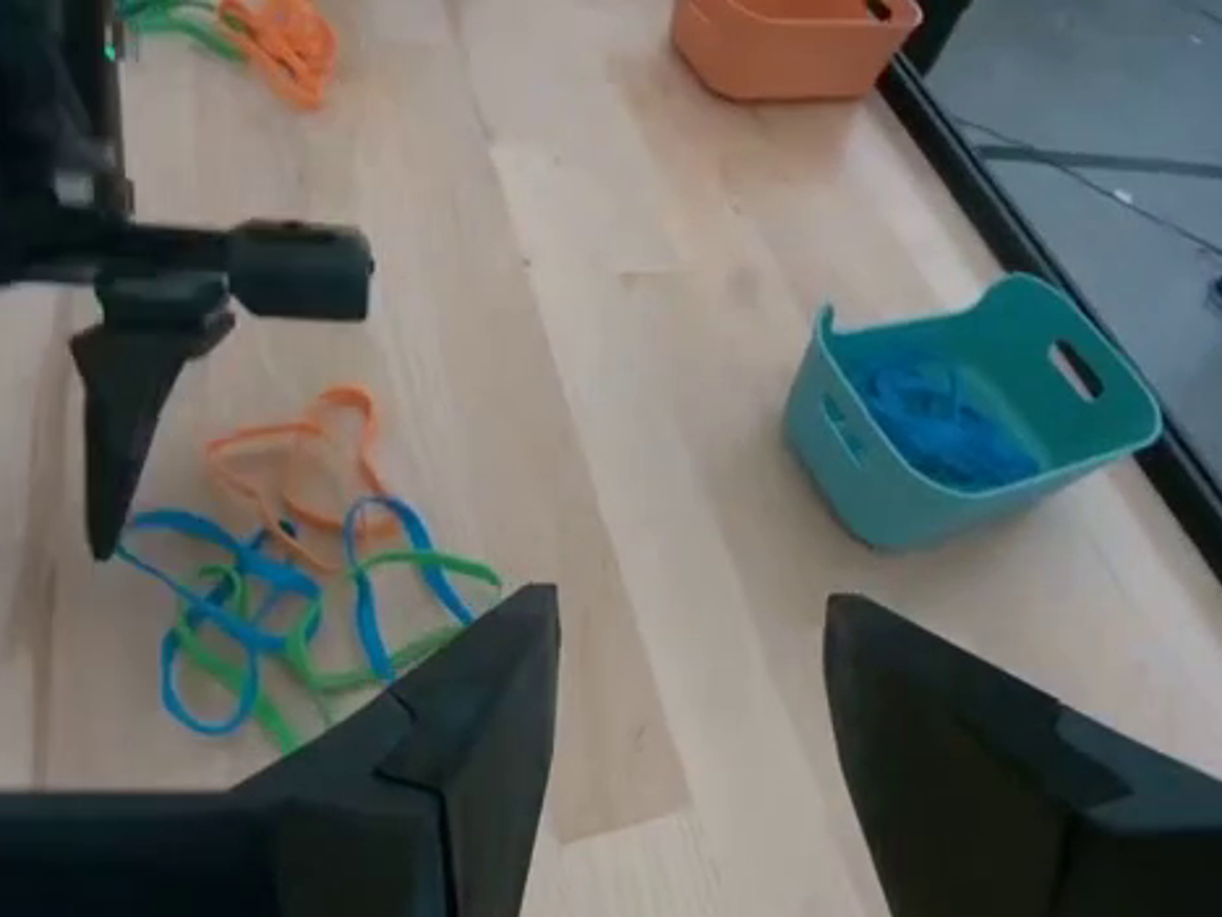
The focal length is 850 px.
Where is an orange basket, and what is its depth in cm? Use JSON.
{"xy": [776, 50], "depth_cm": 50.9}
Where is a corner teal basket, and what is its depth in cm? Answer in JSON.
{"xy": [996, 340], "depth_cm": 42.5}
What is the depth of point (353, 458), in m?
0.319
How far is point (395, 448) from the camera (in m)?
0.327
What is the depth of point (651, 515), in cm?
34.1
